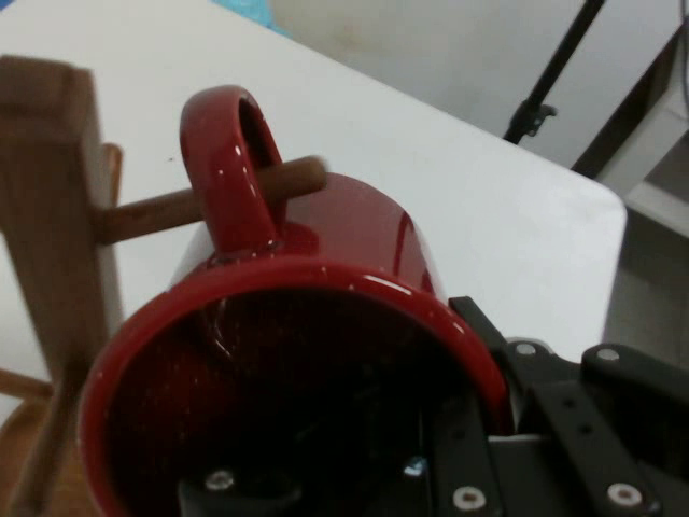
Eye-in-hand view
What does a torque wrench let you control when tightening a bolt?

How much turning force is applied

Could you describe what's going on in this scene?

A black gripper is holding the rim of a shiny red mug, whose handle has a wooden peg from a stand passing through it. Behind them is a white table with rounded corners, with part of a black pole visible beyond it.

Find the distance between the red mug @ x=323, y=279 and the camera.

Roughly 12.8 cm.

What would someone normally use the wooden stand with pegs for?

Hanging mugs

Check whether the distance from the camera to the mug tree @ x=48, y=195 exceeds 30 cm. Write 1 for yes and 0 for no.

0

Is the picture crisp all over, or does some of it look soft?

It looks somewhat soft, especially the blurry wooden stand on the left.

